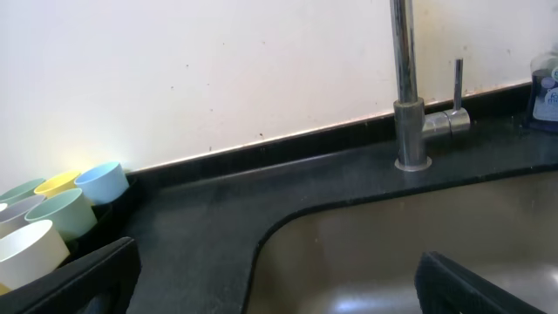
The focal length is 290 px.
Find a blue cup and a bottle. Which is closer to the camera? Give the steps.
Blue cup: at (103, 184), depth: about 49.0 cm
Bottle: at (541, 119), depth: about 42.8 cm
Comparison: 42.8 < 49.0
Closer: bottle
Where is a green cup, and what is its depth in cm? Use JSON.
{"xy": [66, 209], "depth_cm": 41.1}
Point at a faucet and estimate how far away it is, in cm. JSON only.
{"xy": [419, 127], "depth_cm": 39.1}
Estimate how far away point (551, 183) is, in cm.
33.9
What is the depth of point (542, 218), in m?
0.343
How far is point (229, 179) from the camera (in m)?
0.541
